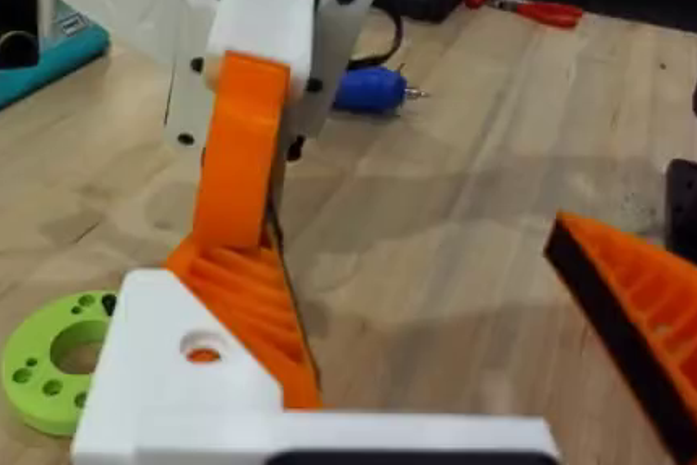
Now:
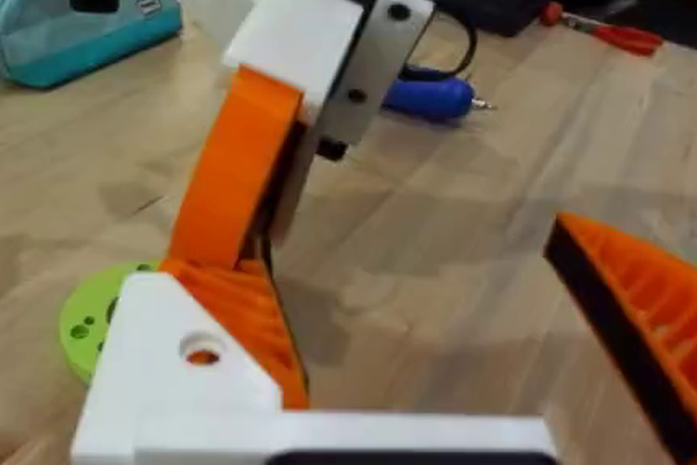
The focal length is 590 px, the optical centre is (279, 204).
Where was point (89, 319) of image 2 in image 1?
[32, 361]
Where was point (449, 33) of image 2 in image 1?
[378, 24]
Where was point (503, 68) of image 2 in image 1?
[433, 54]
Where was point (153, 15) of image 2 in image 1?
[76, 35]
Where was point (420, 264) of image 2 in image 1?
[369, 259]
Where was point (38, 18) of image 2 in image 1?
out of view
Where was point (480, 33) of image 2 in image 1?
[406, 22]
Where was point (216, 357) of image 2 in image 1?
moved
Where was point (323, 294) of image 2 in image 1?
hidden
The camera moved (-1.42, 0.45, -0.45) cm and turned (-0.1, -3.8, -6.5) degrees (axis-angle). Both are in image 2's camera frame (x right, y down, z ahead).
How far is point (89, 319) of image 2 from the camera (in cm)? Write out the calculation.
Match in image 1: (32, 361)
Lens distortion: small
Without the rotation = (32, 361) rotated by (0.1, 3.8, 6.5) degrees = (61, 330)
Shift in x = 61 - 89 = -28 px
Pixels from centre = 61 - 279 = -218 px
Depth = (focal length · move right - pixels from centre · move ahead) / shift = (590 · (-1.42) - (-218) · (-0.45)) / (-28) = (-837.8 - 98.1) / (-28) = -935.9 / (-28) = 33.4 cm
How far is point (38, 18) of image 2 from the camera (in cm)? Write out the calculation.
Match in image 1: out of view, so can't triangulate
Depth by eye ≈ 55.1 cm
